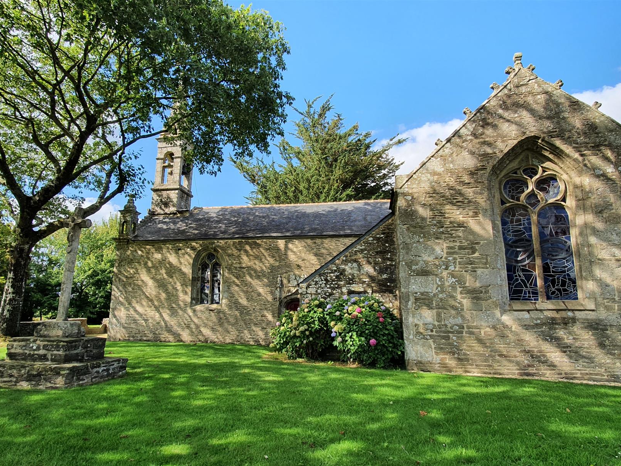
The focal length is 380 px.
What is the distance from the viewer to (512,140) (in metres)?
9.14

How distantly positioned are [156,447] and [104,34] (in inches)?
432

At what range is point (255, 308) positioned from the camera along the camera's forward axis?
17456mm

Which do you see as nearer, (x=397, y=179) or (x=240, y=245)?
(x=397, y=179)

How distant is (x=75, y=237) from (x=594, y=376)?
35.9 feet

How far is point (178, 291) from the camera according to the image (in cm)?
1827

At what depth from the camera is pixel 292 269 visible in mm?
17479

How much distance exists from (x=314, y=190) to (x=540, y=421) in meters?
23.6

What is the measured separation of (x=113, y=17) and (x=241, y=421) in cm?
956

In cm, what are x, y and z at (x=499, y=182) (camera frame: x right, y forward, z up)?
(452, 938, 121)

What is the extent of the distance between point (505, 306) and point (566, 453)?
4683 millimetres

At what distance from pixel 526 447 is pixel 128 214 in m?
19.4

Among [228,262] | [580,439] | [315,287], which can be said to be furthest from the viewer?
[228,262]

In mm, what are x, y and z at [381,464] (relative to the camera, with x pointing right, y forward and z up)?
(676, 3730, -2244)

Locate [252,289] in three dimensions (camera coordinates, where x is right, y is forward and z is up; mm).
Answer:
(-2717, 17638, -2649)

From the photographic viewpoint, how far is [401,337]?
31.5 feet

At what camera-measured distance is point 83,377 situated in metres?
6.54

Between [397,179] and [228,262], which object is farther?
[228,262]

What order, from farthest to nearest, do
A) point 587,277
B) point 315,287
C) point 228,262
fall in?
point 228,262 → point 315,287 → point 587,277

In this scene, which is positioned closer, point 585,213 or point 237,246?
point 585,213

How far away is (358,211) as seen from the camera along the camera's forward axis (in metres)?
19.2

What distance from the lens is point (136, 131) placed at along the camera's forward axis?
42.6 feet

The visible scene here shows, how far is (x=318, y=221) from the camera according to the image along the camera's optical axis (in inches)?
739
